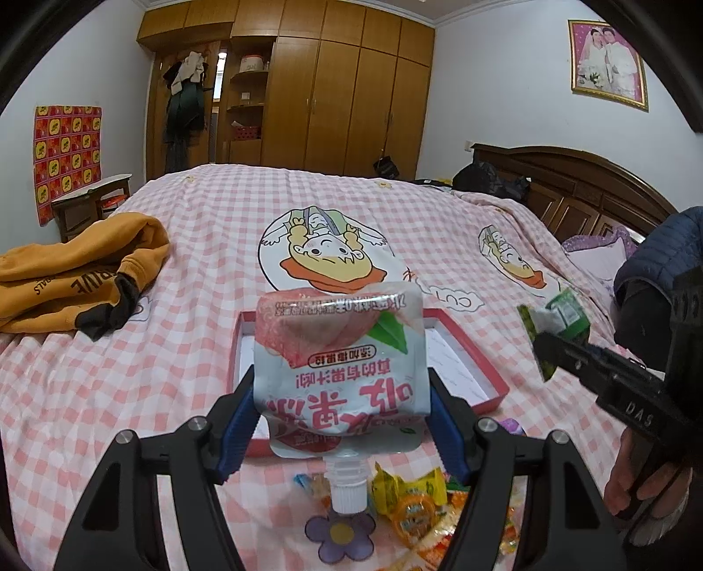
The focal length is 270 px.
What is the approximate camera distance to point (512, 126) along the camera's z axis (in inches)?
51.62

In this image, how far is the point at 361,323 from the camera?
0.316 feet

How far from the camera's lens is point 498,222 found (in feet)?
2.676

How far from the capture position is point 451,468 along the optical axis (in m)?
0.068

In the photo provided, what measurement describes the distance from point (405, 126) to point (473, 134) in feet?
2.892

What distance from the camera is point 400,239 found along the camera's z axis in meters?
0.610

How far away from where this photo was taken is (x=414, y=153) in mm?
2544

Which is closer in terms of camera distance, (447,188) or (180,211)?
(180,211)

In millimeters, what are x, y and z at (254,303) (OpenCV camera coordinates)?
(-118, 5, 360)

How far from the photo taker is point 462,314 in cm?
42.7

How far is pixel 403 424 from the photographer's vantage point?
0.097 m

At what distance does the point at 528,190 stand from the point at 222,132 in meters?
2.861

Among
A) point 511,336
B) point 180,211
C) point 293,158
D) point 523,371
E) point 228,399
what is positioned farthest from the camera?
point 293,158

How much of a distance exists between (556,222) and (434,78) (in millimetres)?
2135

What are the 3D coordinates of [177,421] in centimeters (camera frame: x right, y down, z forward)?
(-13.6, 10.1, 17.9)

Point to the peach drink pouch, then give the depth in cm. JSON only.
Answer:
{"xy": [340, 374], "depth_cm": 9.4}

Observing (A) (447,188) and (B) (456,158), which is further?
(B) (456,158)

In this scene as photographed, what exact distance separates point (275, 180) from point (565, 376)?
2.516ft
